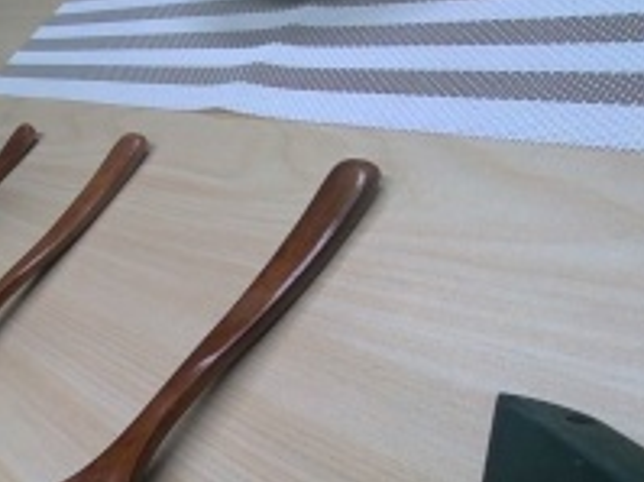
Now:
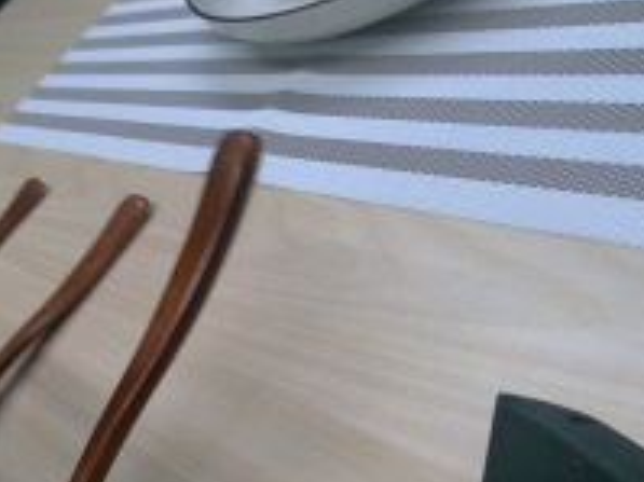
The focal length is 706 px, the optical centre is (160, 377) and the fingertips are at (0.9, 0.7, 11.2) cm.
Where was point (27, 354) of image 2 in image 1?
[15, 297]
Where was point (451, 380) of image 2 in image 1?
[473, 299]
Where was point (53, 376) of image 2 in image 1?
[44, 318]
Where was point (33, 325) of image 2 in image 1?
[22, 267]
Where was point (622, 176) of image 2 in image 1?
out of view
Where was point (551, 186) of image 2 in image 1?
[574, 99]
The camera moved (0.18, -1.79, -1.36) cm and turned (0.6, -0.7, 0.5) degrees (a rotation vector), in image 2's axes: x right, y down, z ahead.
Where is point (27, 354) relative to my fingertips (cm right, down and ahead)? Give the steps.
Same point in image 1: (15, 297)
Lens distortion: small
Without the rotation = (15, 297) rotated by (-0.6, 0.7, -0.5) degrees = (23, 306)
Parallax in y = 306 - 354 = -48 px
Pixels from centre = 306 - 377 = -71 px
Depth = (focal length · move down - pixels from centre · move ahead) / parallax = (706 · (-1.79) - (-71) · (-1.36)) / (-48) = (-1263.74 - 96.56) / (-48) = -1360.3 / (-48) = 28.3 cm
Right of the camera = (x - centre x) · depth / focal length = (27 - 160) · 28.3 / 706 = -5.3 cm
Down from the camera = (y - centre y) · depth / focal length = (354 - 377) · 28.3 / 706 = -0.9 cm
Offset = (right, down, depth) - fingertips = (-5.3, -0.9, 28.3) - (0.9, 0.7, 11.2) = (-6.2, -1.6, 17.1) cm
Would closing now pinch that exact spot? no
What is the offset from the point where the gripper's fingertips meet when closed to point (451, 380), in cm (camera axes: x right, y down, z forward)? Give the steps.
Same point in image 1: (473, 299)
Lens distortion: small
Without the rotation = (473, 299) rotated by (-0.6, 0.7, -0.5) degrees = (482, 303)
Parallax in y = 303 - 380 = -77 px
Pixels from centre = 303 - 377 = -74 px
Depth = (focal length · move down - pixels from centre · move ahead) / parallax = (706 · (-1.79) - (-74) · (-1.36)) / (-77) = (-1263.74 - 100.64) / (-77) = -1364.38 / (-77) = 17.7 cm
Right of the camera = (x - centre x) · depth / focal length = (451 - 160) · 17.7 / 706 = 7.3 cm
Down from the camera = (y - centre y) · depth / focal length = (380 - 377) · 17.7 / 706 = 0.1 cm
Offset = (right, down, depth) - fingertips = (7.3, 0.1, 17.7) - (0.9, 0.7, 11.2) = (6.4, -0.6, 6.5) cm
Would closing now pinch that exact spot? no
